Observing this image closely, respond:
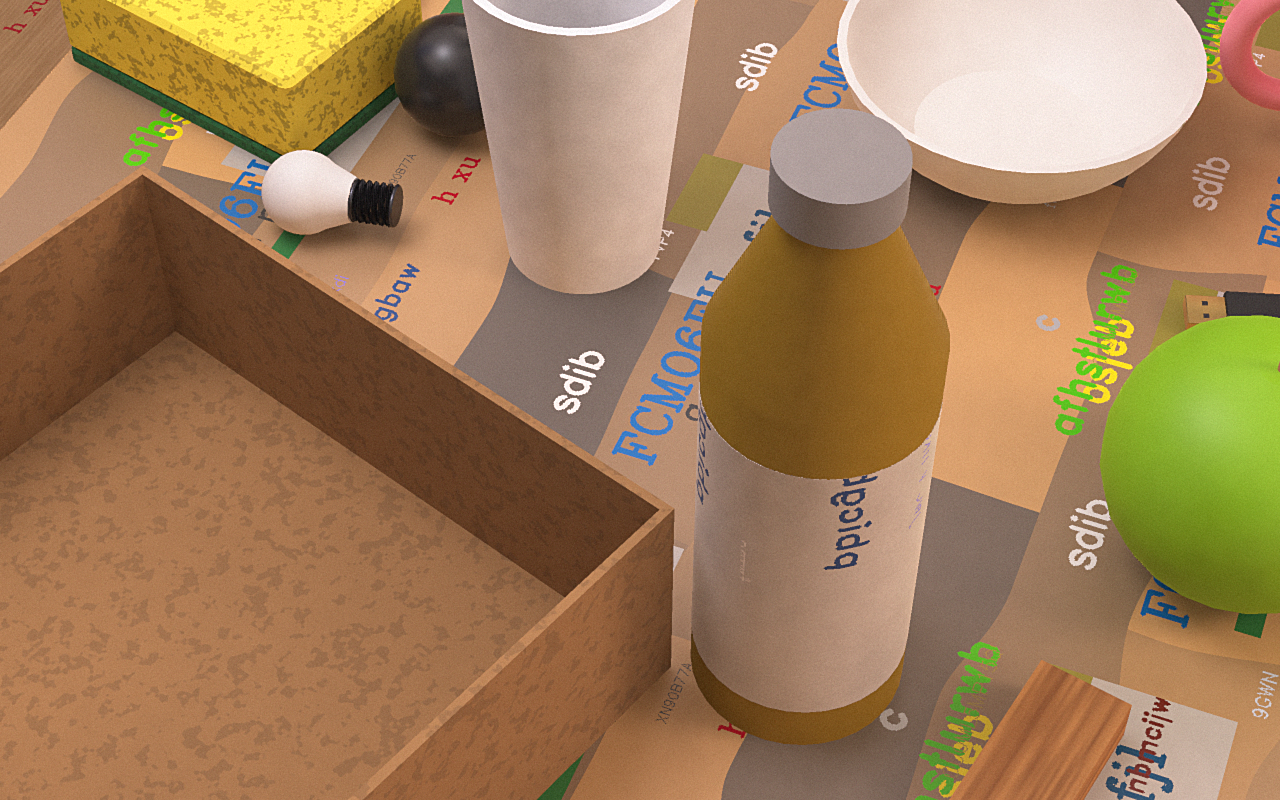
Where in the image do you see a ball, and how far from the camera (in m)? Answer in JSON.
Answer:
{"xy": [439, 77], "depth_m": 0.734}

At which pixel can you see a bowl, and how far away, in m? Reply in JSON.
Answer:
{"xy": [1025, 88], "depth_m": 0.774}

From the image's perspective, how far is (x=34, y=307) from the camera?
644 millimetres

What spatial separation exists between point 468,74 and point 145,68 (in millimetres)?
111

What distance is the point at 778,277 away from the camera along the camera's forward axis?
19.82 inches

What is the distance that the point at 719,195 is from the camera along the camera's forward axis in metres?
0.745

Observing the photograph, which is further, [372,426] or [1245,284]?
[1245,284]

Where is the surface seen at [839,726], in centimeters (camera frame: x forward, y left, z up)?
(60.2, -5.2, -8.4)

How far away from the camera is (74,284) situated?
0.653m

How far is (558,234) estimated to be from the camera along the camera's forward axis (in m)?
0.694

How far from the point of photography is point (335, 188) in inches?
28.19

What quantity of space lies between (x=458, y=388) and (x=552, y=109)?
0.094m

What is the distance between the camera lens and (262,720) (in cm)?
60.6

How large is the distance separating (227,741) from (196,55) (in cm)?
24.3

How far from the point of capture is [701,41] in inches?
31.35

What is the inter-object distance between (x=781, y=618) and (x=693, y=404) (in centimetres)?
13.1

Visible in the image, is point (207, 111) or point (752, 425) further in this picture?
point (207, 111)

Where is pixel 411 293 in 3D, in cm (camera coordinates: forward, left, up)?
(71.5, 7.0, 3.3)
